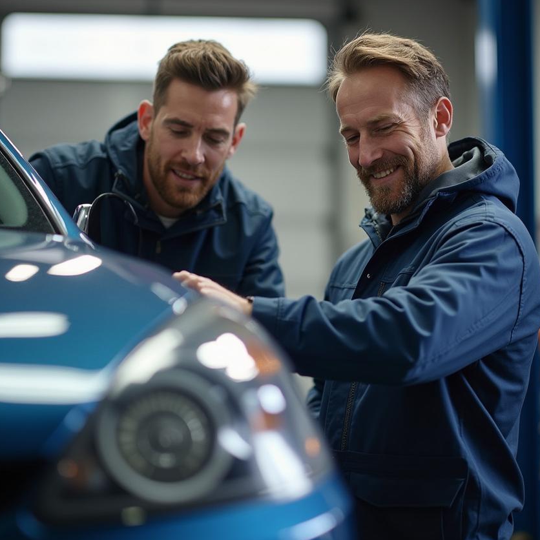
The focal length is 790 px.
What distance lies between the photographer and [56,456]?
2.14 feet

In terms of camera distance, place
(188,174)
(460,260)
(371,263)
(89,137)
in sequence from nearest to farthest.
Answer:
(460,260) < (371,263) < (188,174) < (89,137)

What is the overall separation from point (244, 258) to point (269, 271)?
0.34ft

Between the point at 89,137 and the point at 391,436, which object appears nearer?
the point at 391,436

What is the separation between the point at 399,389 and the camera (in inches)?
56.1

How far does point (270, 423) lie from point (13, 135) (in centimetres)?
924

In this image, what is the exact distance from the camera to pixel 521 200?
3.15 metres

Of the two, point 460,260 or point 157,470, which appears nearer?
point 157,470

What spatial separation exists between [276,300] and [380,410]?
1.11ft

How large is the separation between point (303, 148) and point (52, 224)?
863 centimetres

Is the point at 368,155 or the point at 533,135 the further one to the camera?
the point at 533,135

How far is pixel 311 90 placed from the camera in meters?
9.64

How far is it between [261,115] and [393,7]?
234cm

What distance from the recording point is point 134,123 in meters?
2.52

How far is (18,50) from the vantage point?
936 centimetres

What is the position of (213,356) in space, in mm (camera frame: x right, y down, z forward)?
(-53, 81, 741)

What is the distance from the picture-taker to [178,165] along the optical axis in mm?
2208

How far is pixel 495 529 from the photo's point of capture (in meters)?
1.42

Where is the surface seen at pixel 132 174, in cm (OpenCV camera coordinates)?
(-39, -27, 225)

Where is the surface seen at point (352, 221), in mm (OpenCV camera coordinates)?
(1008, -589, 9737)

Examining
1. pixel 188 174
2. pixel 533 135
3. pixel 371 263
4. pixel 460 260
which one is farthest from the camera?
pixel 533 135

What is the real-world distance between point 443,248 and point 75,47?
8854 mm

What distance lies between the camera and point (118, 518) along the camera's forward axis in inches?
25.0
